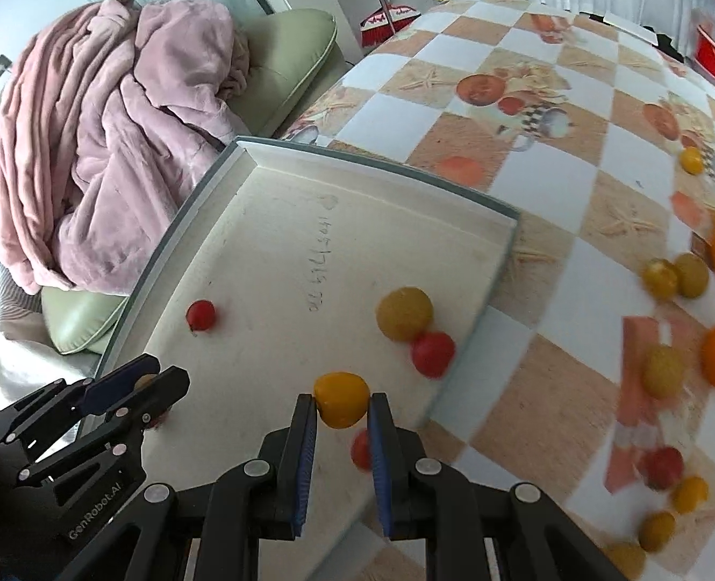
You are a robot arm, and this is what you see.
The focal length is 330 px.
Q: Which is nearer to us in this shot, the spot at pixel (547, 392) or the checkered tablecloth at (552, 180)?
A: The spot at pixel (547, 392).
Q: How long would a straight line from the small yellow-orange fruit at (341, 398) to the spot at pixel (517, 235) be (inches)?
A: 5.4 inches.
Q: Can you tell how far the yellow fruit at (404, 313) is from the camera (inches)?
A: 6.0 inches.
Q: how far away is the spot at pixel (80, 358) from the camera in this shot
[inches]
A: 20.4 inches.
